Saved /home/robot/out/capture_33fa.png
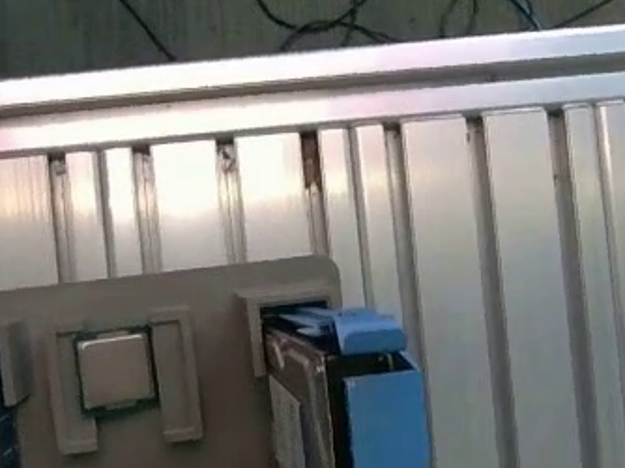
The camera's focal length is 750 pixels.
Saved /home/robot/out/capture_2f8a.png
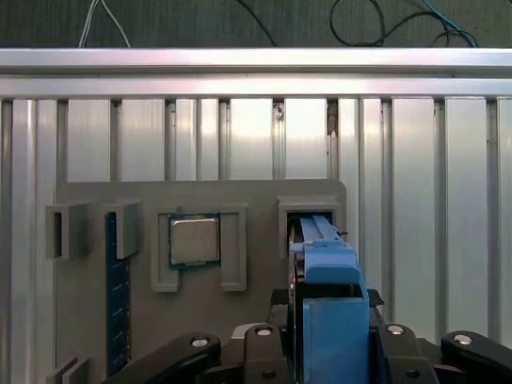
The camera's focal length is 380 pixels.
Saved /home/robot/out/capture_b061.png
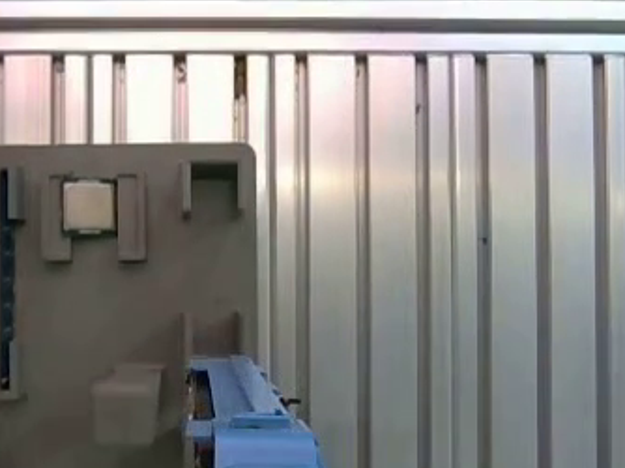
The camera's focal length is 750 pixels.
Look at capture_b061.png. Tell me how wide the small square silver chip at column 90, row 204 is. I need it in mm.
33 millimeters.
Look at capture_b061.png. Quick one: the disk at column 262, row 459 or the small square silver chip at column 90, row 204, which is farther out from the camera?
The small square silver chip.
